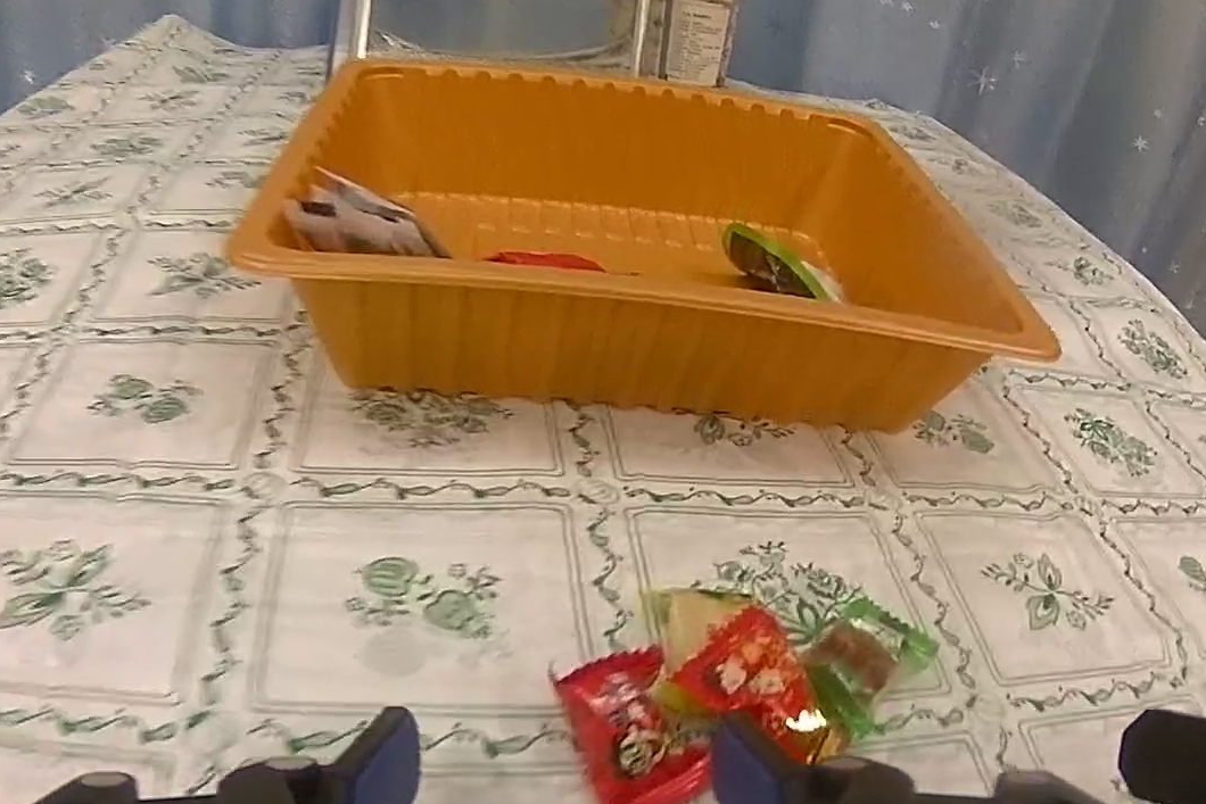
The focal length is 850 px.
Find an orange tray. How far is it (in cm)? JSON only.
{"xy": [624, 172], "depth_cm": 38.9}
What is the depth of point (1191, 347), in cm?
41.6
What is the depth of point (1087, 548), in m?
0.269
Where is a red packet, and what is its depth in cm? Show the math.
Location: (643, 767)
Edges: (581, 758), (673, 722)
Apparent size = √((673 - 581)² + (758 - 722)²) = 99 px
True size ≈ 2.2 cm
Distance = focal length × true size / apparent size = 850 × 2.2 / 99 = 18.9 cm
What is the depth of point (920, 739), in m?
0.203
